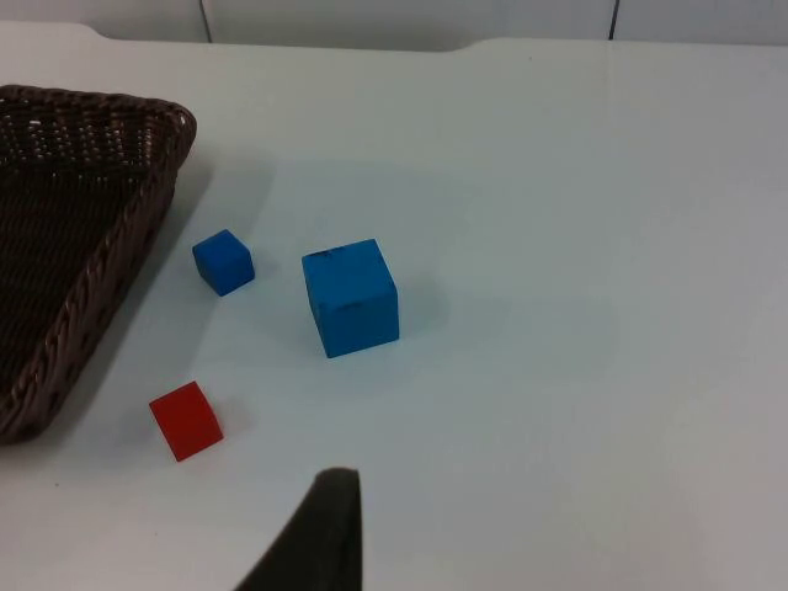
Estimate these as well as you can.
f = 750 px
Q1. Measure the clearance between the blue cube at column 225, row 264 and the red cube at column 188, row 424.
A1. Around 94 millimeters

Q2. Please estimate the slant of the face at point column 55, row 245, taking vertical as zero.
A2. Around 89°

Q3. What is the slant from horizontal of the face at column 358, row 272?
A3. Around 0°

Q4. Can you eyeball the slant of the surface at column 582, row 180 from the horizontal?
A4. Around 0°

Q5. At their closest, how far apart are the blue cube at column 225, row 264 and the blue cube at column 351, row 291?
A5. Around 54 millimeters

